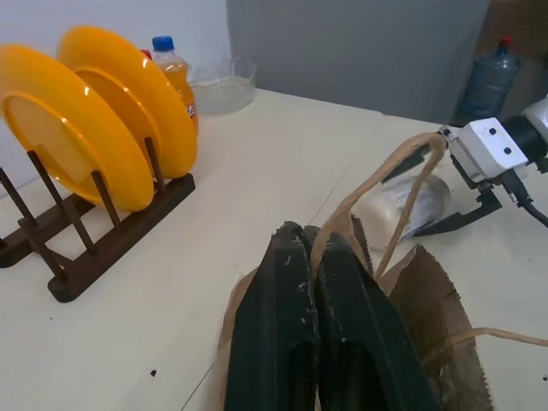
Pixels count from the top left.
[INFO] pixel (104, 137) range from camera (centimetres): 28.8
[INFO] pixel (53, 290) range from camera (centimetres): 31.3
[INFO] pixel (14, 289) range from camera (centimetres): 33.3
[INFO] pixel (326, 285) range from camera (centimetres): 6.5
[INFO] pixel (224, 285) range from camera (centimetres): 33.0
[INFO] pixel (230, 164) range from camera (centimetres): 49.1
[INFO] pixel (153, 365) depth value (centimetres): 27.2
